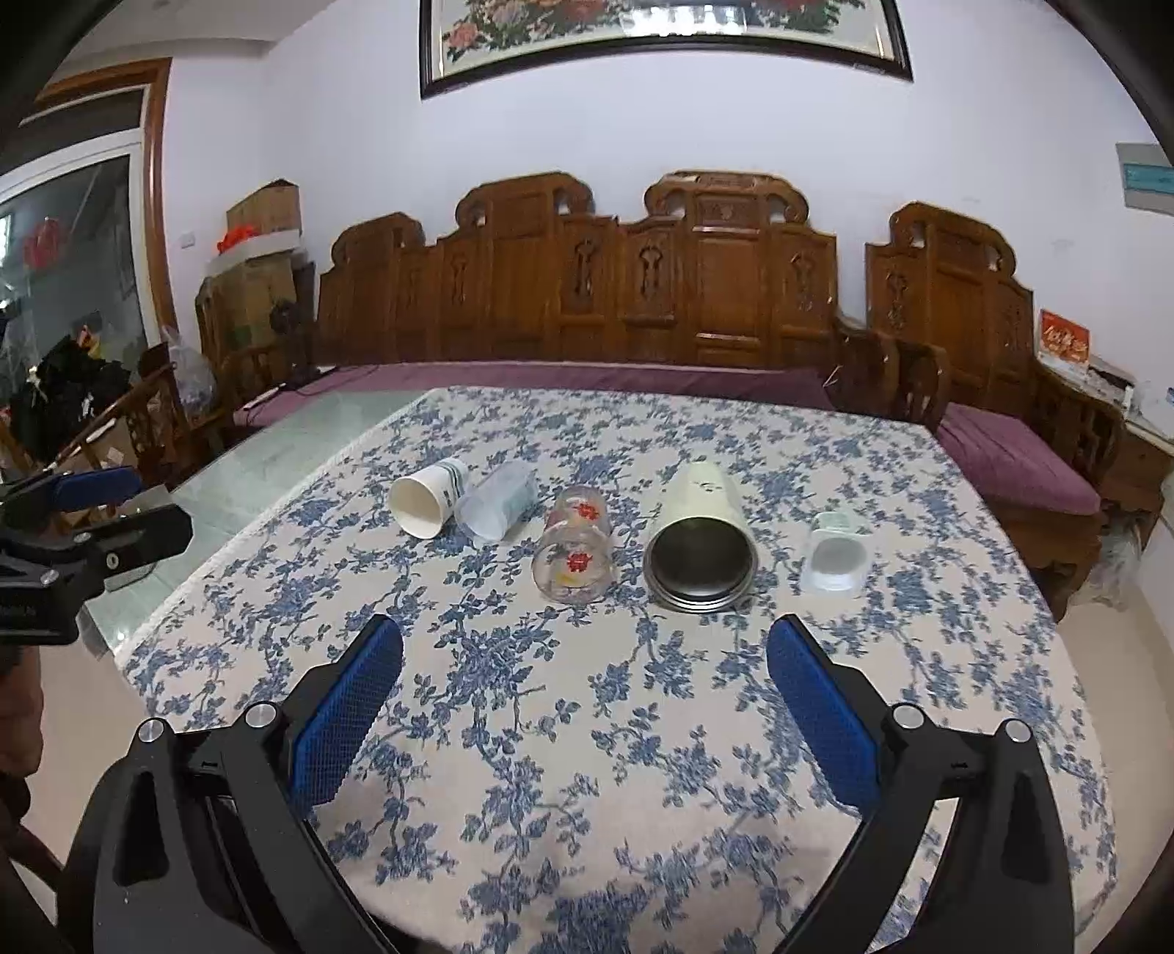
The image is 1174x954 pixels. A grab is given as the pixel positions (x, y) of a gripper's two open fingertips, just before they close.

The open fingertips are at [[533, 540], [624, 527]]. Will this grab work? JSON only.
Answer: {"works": true}

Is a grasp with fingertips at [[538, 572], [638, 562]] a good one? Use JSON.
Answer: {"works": false, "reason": "slips"}

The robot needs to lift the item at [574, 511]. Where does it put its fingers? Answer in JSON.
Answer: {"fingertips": [[537, 536], [620, 532]]}

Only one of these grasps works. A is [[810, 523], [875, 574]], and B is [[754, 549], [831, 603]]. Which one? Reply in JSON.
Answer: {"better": "A", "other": "misses"}

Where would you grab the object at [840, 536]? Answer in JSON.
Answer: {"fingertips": [[791, 552], [875, 562]]}

